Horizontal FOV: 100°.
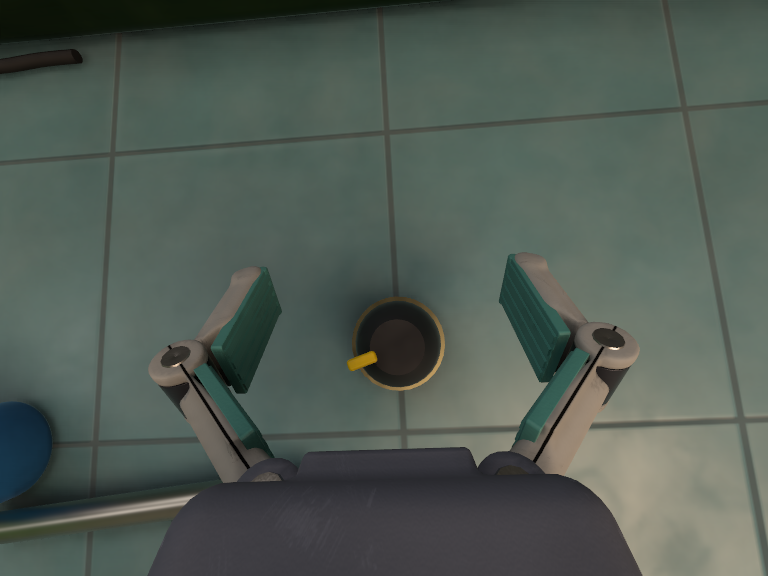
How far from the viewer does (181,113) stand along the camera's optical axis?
211 millimetres

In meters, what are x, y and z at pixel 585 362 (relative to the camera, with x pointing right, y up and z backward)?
(0.054, -0.020, -0.086)

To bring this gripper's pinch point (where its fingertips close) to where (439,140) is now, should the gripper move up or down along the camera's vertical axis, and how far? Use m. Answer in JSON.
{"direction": "up", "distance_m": 0.089}

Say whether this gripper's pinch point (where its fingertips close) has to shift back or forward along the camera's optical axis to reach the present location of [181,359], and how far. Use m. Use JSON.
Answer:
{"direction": "back", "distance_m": 0.045}

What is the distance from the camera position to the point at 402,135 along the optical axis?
20.1 cm

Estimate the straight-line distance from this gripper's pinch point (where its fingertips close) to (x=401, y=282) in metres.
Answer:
0.05

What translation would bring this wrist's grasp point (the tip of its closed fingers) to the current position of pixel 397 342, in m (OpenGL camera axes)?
(0.004, -0.026, -0.003)

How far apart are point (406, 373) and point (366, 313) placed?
0.175ft

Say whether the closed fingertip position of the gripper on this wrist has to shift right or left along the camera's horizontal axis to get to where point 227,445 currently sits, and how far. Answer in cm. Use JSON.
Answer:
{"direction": "left", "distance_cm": 3.8}

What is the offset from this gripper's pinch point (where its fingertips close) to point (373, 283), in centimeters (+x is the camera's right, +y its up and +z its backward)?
(-0.8, 0.0, -5.4)

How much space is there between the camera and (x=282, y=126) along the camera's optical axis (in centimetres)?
20.6

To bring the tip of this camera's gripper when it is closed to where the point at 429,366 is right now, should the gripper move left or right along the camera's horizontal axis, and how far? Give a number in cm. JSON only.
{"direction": "right", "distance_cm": 1.9}

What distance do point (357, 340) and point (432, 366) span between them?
0.125 ft

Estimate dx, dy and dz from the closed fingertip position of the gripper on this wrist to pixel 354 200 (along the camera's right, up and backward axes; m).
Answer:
(-0.020, 0.052, -0.061)

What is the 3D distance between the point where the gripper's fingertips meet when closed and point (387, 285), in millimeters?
53

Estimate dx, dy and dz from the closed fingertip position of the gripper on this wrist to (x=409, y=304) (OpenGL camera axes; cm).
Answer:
(1.2, -1.1, -2.9)

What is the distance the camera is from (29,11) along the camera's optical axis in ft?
0.64

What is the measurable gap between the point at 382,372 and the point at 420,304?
0.178 ft

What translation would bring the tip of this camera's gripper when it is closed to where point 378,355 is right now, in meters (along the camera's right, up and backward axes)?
(-0.004, -0.032, -0.003)

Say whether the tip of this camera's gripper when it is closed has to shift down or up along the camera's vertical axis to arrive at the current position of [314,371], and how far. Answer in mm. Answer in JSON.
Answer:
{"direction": "down", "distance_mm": 51}
